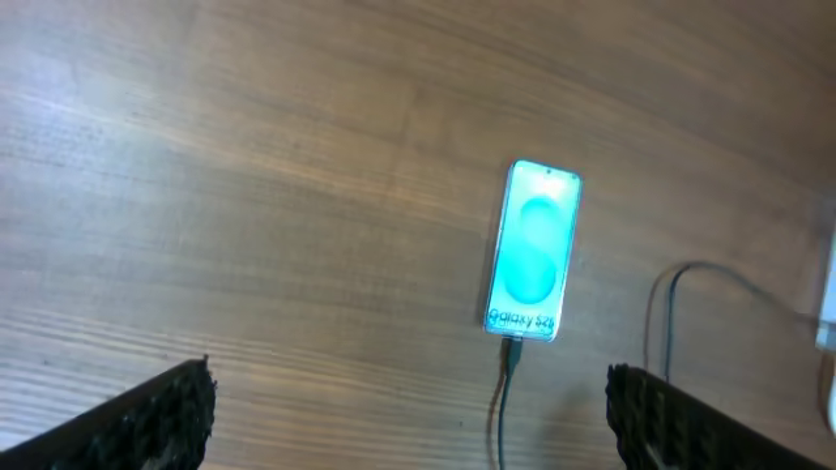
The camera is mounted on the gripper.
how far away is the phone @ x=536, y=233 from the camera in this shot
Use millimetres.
In camera coordinates, the phone @ x=536, y=233 has a depth of 364 millimetres.
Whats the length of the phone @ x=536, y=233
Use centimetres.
In real life, the phone @ x=536, y=233 is about 14.8 centimetres long.
